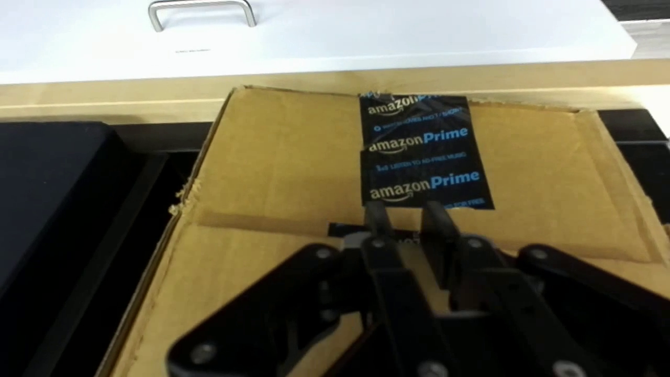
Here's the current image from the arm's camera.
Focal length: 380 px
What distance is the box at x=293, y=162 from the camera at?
0.221 m
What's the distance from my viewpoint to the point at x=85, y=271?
0.258 m
